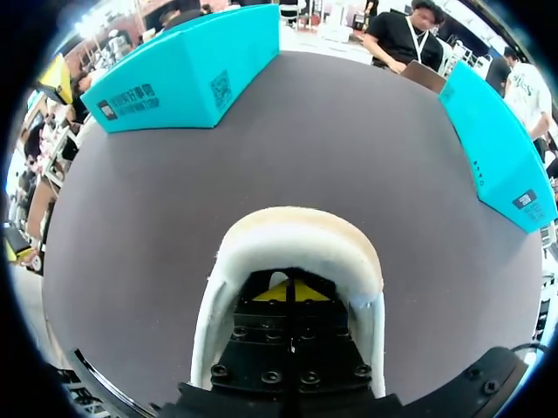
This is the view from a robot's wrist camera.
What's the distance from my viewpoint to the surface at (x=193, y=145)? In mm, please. The range from the camera to the surface at (x=193, y=145) is 198 mm.
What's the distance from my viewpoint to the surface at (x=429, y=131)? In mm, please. The range from the camera to the surface at (x=429, y=131) is 219 mm.
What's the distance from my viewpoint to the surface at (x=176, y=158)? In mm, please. The range from the camera to the surface at (x=176, y=158) is 192 mm.
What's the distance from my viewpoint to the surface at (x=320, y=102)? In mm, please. The range from the camera to the surface at (x=320, y=102) is 227 mm.
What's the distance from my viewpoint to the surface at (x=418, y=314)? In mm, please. The range from the camera to the surface at (x=418, y=314) is 130 mm.
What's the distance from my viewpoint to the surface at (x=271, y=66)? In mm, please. The range from the camera to the surface at (x=271, y=66) is 276 mm.
